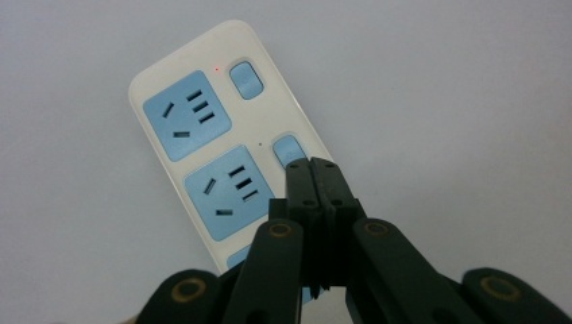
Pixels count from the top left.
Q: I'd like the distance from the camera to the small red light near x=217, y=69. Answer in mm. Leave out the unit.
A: 140
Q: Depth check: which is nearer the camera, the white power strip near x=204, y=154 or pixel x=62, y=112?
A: white power strip near x=204, y=154
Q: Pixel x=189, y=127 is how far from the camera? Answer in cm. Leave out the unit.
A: 13.8
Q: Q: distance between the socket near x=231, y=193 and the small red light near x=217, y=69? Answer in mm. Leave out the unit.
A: 60
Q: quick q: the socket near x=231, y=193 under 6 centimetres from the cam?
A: No
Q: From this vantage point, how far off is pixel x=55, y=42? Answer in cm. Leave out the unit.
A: 17.9
